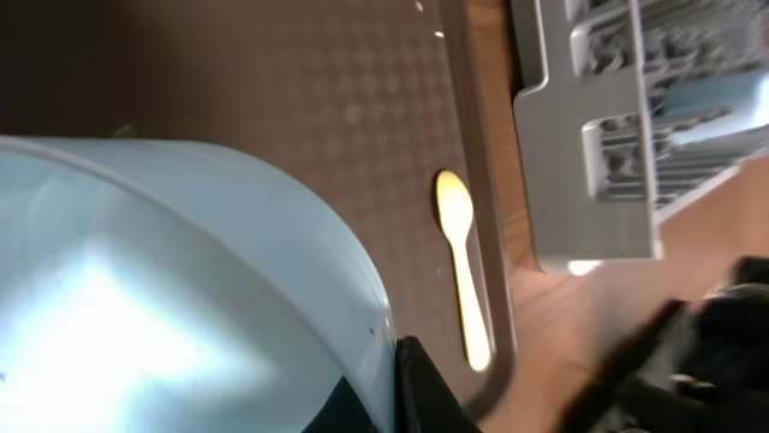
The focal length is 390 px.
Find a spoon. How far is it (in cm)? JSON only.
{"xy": [454, 203], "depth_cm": 29.3}
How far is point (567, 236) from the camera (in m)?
0.333
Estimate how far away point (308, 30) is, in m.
0.233
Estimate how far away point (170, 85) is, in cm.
19.2
